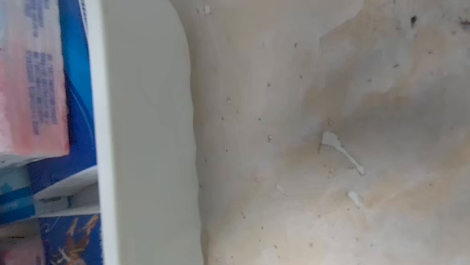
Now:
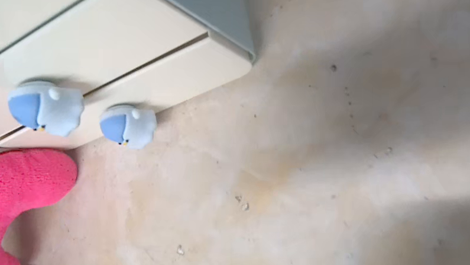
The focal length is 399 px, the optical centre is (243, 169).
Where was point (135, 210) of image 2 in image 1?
out of view
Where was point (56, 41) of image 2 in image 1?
out of view
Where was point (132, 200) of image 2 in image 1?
out of view
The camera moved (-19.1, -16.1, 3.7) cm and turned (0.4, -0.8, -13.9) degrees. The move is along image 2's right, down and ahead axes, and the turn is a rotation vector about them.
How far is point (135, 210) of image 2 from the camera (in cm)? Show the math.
Same point in image 1: out of view, so can't triangulate
Estimated depth ~ 27.0 cm
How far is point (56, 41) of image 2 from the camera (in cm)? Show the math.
Same point in image 1: out of view, so can't triangulate
Estimated depth ~ 15.9 cm
